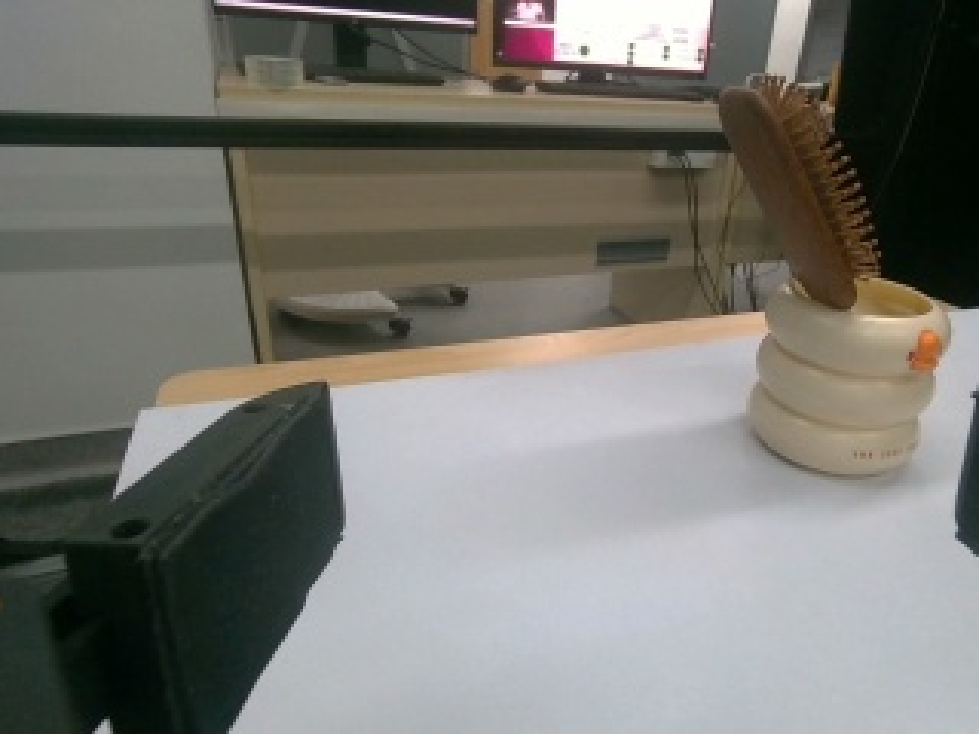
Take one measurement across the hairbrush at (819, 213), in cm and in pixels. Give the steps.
Real size ≈ 11.3 cm
Opposite edges: (759, 86), (856, 291)
Apparent size = √((856 - 759)² + (291 - 86)²) = 227 px
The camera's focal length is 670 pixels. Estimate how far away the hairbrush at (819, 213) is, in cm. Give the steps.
Distance from the camera = focal length · real size / apparent size = 670 · 11.3 / 227 = 33.4 cm
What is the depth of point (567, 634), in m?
0.269
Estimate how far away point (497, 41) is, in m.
1.694
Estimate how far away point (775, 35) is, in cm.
439.7
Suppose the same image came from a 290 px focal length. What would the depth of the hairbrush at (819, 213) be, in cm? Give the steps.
Distance from the camera = focal length · real size / apparent size = 290 · 11.3 / 227 = 14.4 cm
